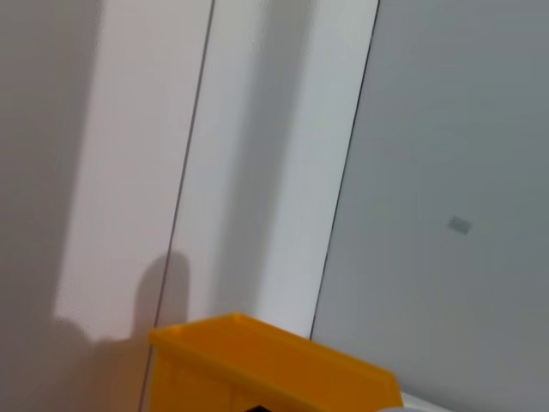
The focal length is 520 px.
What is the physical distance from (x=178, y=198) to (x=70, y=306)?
15.3 centimetres

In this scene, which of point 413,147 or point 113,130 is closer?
point 113,130

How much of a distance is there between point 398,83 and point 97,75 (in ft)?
1.869

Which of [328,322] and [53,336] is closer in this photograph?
[53,336]

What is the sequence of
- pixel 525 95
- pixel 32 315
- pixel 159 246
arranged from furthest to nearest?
pixel 525 95 > pixel 159 246 > pixel 32 315

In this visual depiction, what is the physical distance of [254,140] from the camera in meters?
0.645

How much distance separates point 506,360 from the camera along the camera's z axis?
0.764 meters

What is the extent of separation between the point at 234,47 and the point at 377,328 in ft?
1.687

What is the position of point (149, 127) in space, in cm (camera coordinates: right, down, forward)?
(-11.1, -7.6, 48.8)

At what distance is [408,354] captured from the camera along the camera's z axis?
0.830 m

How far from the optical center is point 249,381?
0.405 meters

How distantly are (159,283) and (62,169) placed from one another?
175 mm

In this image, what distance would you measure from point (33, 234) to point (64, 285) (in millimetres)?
57

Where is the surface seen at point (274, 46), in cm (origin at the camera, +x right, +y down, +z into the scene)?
(0.7, -19.8, 64.2)

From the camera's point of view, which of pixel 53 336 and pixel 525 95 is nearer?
pixel 53 336

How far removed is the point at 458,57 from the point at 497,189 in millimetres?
214

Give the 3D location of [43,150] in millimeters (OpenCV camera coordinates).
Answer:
(-170, -44, 397)

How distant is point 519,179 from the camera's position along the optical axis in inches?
30.40

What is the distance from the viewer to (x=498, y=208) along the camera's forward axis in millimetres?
782

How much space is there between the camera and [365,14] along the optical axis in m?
0.844

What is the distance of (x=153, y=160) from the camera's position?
1.644 feet

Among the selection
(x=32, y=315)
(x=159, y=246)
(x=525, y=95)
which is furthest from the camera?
(x=525, y=95)

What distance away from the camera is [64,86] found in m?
0.403
